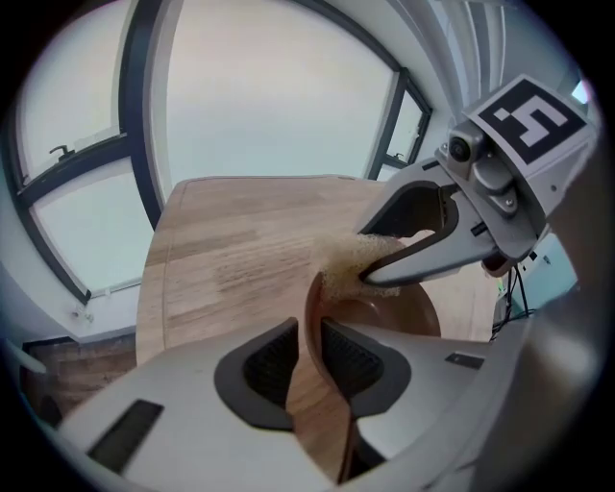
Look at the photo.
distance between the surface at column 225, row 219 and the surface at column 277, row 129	710mm
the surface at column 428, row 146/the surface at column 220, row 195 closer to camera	the surface at column 220, row 195
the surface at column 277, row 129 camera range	651mm
